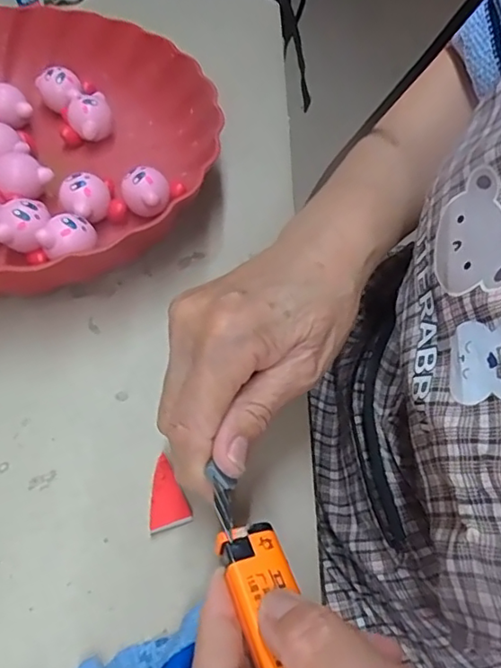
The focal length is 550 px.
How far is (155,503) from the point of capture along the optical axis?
0.251 meters

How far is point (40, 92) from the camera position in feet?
1.362

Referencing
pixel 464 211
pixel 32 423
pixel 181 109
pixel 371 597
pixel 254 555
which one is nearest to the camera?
pixel 254 555

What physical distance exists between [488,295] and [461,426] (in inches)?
1.97

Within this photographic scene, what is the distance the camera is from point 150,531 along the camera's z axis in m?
0.248

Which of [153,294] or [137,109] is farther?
[137,109]

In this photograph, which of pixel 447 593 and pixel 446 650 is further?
pixel 446 650

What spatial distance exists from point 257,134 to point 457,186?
0.247 meters

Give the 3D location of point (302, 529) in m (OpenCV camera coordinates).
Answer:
(0.024, 0.092, 0.254)

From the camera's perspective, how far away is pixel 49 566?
0.239 metres

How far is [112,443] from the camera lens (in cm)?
27.5

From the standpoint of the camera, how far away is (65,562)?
241 millimetres

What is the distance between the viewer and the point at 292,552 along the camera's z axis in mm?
247

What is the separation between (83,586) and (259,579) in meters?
0.089

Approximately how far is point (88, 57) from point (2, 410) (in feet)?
0.910

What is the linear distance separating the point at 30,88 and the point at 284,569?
0.393 meters

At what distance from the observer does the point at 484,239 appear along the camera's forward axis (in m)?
0.212

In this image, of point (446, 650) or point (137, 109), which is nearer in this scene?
point (446, 650)

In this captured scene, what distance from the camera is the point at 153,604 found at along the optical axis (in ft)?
0.762

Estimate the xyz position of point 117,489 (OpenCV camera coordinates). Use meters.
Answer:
(-0.062, 0.074, 0.261)

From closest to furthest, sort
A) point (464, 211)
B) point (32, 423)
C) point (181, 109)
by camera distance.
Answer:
point (464, 211) < point (32, 423) < point (181, 109)

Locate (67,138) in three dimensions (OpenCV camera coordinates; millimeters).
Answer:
(-124, -133, 397)

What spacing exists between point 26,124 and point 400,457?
1.113 ft
